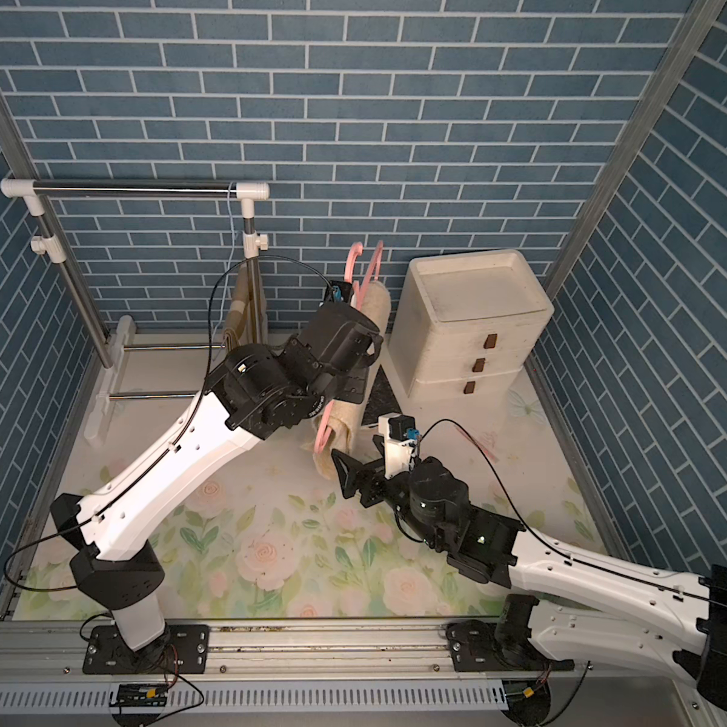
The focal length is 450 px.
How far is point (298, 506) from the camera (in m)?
0.918
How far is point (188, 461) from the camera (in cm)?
40.9
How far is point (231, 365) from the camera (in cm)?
42.6
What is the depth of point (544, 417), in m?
1.067
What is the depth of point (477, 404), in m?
1.078
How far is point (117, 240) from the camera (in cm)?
105.0
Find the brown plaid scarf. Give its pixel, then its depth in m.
(249, 306), 0.939 m
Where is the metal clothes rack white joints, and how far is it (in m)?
(113, 354), 1.129 m
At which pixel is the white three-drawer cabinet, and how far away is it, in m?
(465, 325), 0.909 m
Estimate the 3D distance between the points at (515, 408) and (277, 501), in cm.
62.5
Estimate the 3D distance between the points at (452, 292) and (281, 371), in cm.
66.9
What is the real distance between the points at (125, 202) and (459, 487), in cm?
88.1
